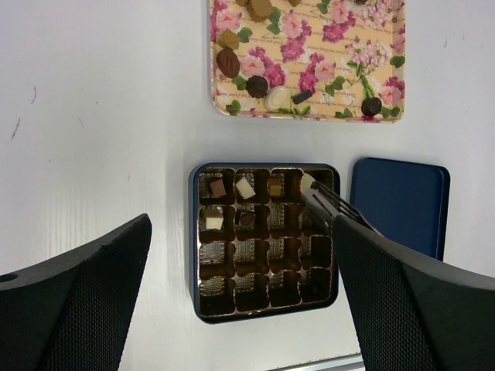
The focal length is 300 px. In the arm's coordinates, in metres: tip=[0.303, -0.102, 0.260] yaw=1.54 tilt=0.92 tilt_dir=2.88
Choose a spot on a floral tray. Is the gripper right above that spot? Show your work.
Floral tray: pixel (371, 46)
Where the gripper would land: (193, 204)
Error right in the picture ≈ 0.266 m
Error up in the picture ≈ 0.228 m
Picture right, in the arm's axes = (cos(yaw), sin(yaw)) = (cos(1.54), sin(1.54)) = (0.031, 1.000)
Picture up, in the arm's axes = (-sin(yaw), cos(yaw)) = (-1.000, 0.031)
Move = error right × picture right + error up × picture up = 0.266 × (0.031, 1.000) + 0.228 × (-1.000, 0.031) = (-0.220, 0.273) m
Goal = tip + move = (0.303, -0.102) + (-0.220, 0.273) = (0.083, 0.171) m
Length of the move = √((-0.220)² + 0.273²) = 0.351 m
Lined up (within 0.02 m)? 0.351 ≥ 0.02, so no
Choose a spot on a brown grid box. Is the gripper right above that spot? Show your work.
Brown grid box: pixel (267, 267)
Where the gripper would land: (193, 204)
Error right in the picture ≈ 0.090 m
Error up in the picture ≈ -0.078 m
Picture right, in the arm's axes = (cos(yaw), sin(yaw)) = (cos(1.54), sin(1.54)) = (0.031, 1.000)
Picture up, in the arm's axes = (-sin(yaw), cos(yaw)) = (-1.000, 0.031)
Move = error right × picture right + error up × picture up = 0.090 × (0.031, 1.000) + (-0.078) × (-1.000, 0.031) = (0.081, 0.088) m
Goal = tip + move = (0.303, -0.102) + (0.081, 0.088) = (0.384, -0.014) m
Length of the move = √(0.081² + 0.088²) = 0.120 m
Lined up (within 0.02 m)? 0.120 ≥ 0.02, so no
